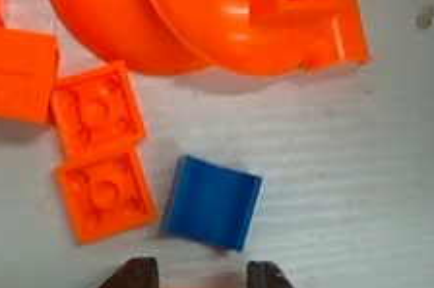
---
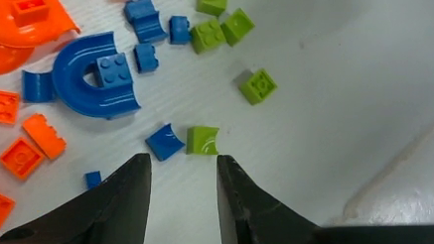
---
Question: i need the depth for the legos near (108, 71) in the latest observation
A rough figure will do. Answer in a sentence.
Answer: Measured from the camera, the legos near (108, 71) in the latest observation is 8 inches away.

